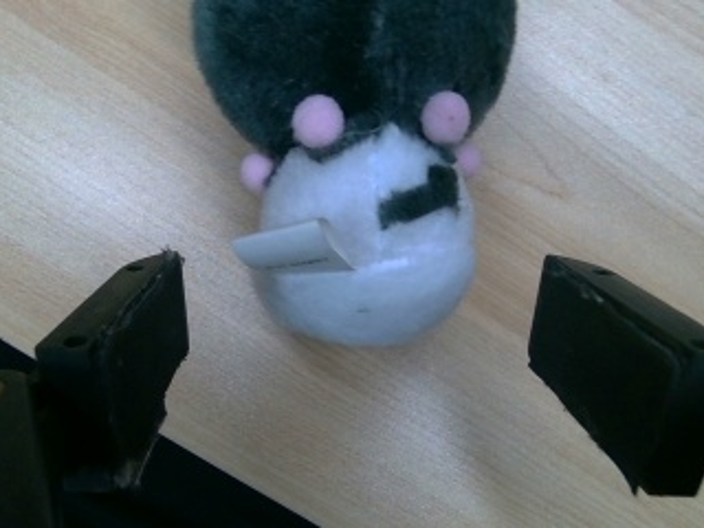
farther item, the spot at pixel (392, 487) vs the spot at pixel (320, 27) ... The spot at pixel (392, 487)
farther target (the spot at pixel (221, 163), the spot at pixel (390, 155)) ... The spot at pixel (221, 163)
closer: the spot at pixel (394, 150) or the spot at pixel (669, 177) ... The spot at pixel (394, 150)
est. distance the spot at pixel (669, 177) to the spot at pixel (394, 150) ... 0.097 m
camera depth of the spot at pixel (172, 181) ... 0.141 m
